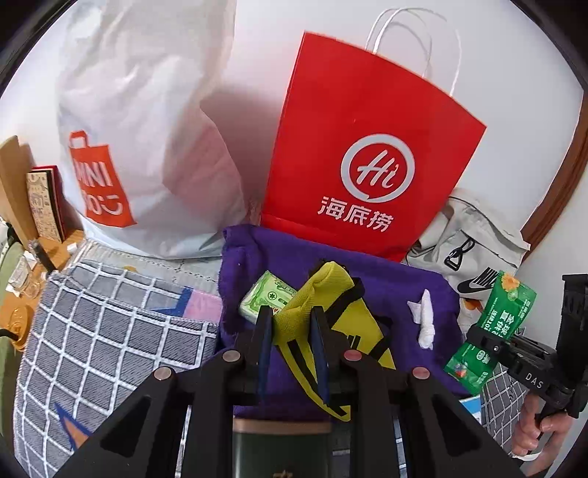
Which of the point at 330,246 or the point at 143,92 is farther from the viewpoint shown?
the point at 330,246

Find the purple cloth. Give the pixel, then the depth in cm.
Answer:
[386,279], 31.7 cm

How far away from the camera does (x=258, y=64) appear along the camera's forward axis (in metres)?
0.221

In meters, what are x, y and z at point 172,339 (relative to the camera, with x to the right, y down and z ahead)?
(-0.122, 0.088, 0.200)

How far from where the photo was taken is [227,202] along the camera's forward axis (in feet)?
0.801

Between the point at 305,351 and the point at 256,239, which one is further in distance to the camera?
the point at 256,239

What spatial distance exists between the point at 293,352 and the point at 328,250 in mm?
199

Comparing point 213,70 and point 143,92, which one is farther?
point 213,70

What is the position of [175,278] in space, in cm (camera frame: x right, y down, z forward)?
(-13.7, 2.8, 24.5)

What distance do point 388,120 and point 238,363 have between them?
23.0 cm

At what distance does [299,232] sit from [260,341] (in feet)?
0.719

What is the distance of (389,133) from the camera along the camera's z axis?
0.611 feet

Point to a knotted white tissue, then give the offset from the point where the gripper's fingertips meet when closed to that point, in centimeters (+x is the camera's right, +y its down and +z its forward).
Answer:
(425, 320), offset (18.8, 5.6, 13.4)

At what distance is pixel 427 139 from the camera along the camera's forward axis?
0.182 meters

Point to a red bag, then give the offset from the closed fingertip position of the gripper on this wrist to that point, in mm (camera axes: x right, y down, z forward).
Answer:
(368, 147), offset (79, -144, 71)

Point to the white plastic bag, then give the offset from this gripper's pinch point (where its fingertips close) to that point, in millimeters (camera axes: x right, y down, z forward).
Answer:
[147, 129], offset (-99, -123, -14)

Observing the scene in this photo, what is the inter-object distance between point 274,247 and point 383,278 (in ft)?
0.553

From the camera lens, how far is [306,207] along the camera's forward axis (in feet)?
0.878

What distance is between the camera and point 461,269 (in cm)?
30.5

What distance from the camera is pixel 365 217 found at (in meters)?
0.268

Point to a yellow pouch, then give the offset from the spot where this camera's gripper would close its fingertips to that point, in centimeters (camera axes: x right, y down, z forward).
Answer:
(323, 294), offset (1.9, -1.2, -0.4)

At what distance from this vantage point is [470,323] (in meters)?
0.325

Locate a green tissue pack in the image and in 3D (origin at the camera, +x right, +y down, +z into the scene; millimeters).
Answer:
(265, 296), at (-26, 42, 228)
